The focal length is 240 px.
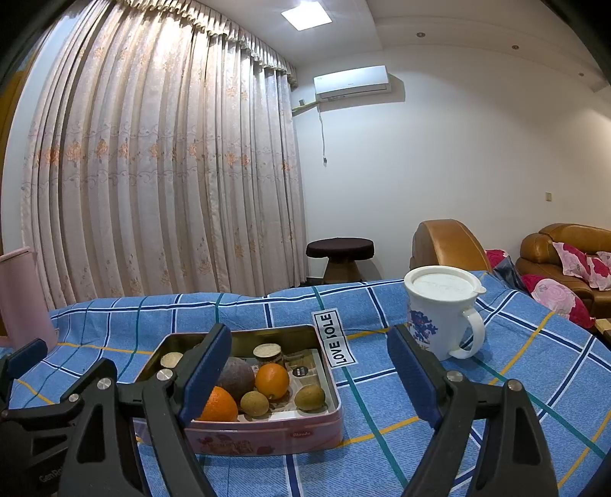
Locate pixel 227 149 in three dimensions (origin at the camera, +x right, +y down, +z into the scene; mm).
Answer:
(-588, -831, 1505)

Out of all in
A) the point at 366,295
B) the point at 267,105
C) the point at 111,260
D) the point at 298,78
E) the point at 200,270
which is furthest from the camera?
the point at 298,78

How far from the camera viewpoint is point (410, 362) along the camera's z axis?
3.22 inches

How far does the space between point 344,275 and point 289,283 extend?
604 millimetres

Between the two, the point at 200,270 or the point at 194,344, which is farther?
the point at 200,270

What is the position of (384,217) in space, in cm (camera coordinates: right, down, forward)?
(78.8, -46.9, 230.4)

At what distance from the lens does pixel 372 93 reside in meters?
1.95

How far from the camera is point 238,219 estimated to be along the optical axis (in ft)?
5.48

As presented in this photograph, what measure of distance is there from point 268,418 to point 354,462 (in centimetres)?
9.4

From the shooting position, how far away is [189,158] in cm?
117.2

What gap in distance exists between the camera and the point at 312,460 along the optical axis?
13.9cm

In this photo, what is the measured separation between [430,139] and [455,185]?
52.6cm

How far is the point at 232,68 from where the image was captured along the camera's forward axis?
136.7 cm

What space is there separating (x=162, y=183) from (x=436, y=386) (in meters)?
1.43

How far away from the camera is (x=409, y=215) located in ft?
7.22

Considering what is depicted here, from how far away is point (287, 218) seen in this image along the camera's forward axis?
2.27 m

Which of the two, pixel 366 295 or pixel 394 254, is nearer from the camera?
pixel 366 295
